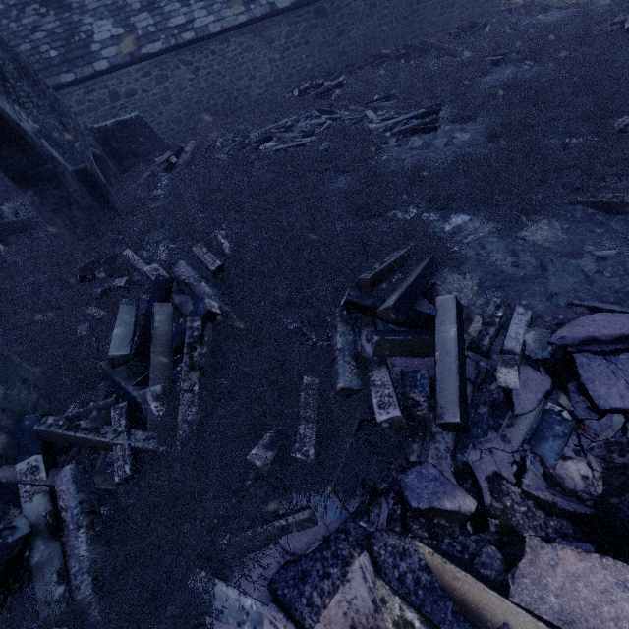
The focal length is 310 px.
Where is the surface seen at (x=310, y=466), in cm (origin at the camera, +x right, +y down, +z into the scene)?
(-3, 114, 236)

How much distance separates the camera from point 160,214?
7.20 meters

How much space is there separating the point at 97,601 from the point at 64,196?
23.0 ft

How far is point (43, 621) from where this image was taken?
1989 millimetres

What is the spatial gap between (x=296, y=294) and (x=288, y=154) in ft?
16.3

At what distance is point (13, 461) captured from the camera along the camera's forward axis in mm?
2934

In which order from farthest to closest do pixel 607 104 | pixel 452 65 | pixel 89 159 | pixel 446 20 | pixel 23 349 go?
pixel 446 20 → pixel 452 65 → pixel 89 159 → pixel 607 104 → pixel 23 349

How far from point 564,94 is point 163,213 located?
8260 mm

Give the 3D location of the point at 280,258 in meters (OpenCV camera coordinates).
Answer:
(-0.49, -0.80, 4.53)

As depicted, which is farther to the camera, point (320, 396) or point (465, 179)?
point (465, 179)

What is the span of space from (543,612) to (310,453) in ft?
4.97

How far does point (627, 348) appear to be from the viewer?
2.51m

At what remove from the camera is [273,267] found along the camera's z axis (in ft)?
14.0

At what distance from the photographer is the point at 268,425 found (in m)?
2.60

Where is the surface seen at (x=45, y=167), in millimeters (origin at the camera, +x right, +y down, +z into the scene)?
(-5101, -2789, 5969)

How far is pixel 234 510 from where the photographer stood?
7.84 feet

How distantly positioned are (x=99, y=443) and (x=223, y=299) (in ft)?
6.64

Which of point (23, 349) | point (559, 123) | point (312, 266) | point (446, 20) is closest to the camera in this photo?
point (312, 266)

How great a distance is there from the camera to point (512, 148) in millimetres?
5199

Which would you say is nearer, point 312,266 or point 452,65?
point 312,266

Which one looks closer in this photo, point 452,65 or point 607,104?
point 607,104

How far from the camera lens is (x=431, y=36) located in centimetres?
1440

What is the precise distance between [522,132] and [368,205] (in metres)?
3.20
